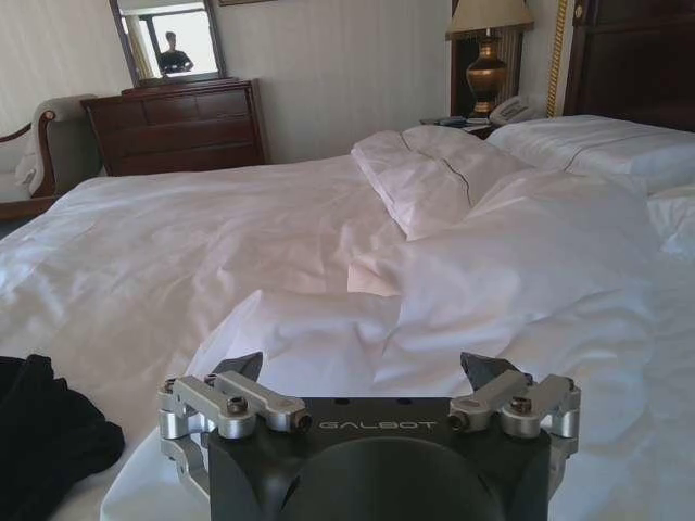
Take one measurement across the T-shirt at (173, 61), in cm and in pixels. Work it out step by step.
True size ≈ 23.7 cm
Edges: (159, 63), (190, 59)
Size in pixels = sqrt((190 - 159)^2 + (63 - 59)^2) = 31 px
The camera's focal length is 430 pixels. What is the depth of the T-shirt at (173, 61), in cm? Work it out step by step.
Distance from the camera = focal length * true size / size in pixels = 430 * 23.7 / 31 = 328.7 cm
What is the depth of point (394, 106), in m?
3.515
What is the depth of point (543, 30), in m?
2.062
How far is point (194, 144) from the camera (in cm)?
303.2
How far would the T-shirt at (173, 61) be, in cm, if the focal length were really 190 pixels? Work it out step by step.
Distance from the camera = focal length * true size / size in pixels = 190 * 23.7 / 31 = 145.3 cm
